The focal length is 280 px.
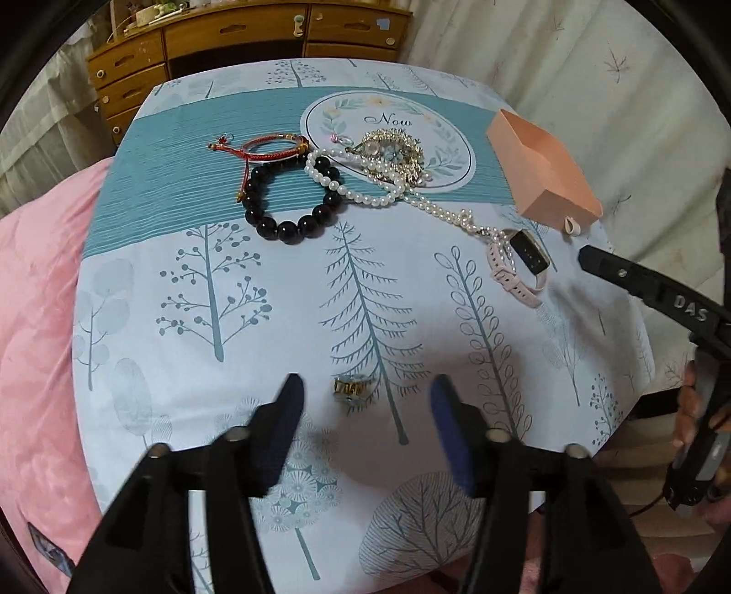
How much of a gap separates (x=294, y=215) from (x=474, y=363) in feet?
0.574

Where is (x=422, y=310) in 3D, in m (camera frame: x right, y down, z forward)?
(0.042, 0.000, 0.198)

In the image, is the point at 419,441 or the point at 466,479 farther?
the point at 419,441

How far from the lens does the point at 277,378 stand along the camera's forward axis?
0.163 metres

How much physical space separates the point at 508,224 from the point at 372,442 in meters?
0.242

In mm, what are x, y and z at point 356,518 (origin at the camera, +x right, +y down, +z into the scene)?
(-5, 130, 140)

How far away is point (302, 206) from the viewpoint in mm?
209

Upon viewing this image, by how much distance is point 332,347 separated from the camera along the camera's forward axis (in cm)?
17.6

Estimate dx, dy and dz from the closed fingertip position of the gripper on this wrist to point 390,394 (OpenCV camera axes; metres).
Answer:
(0.017, 0.019, 0.043)

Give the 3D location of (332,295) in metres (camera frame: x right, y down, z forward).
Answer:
(-0.021, -0.009, 0.188)

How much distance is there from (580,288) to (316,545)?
34.6 centimetres

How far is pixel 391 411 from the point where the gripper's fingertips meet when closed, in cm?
5.2

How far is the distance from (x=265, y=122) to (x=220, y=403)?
27.7 cm

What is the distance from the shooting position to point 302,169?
22.4 cm

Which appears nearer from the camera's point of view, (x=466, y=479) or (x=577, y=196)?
(x=466, y=479)

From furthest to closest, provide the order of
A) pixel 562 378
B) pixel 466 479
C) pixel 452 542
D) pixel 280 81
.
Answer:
pixel 280 81
pixel 562 378
pixel 452 542
pixel 466 479

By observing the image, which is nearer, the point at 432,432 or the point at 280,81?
the point at 432,432

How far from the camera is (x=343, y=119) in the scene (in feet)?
0.865

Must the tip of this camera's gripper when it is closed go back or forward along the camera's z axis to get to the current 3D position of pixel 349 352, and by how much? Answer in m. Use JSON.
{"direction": "forward", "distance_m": 0.047}

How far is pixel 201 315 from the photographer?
165 mm

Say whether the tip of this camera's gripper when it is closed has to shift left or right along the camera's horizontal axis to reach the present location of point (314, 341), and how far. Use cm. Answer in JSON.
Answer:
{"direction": "left", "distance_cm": 3.1}

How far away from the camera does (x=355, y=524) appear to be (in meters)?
0.139

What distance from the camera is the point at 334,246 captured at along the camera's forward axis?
0.663 feet

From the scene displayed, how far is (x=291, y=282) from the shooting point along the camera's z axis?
0.608 feet

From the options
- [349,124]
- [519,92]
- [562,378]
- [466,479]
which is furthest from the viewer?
[519,92]

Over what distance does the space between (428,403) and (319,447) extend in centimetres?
7.6

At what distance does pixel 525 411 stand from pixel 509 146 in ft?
0.986
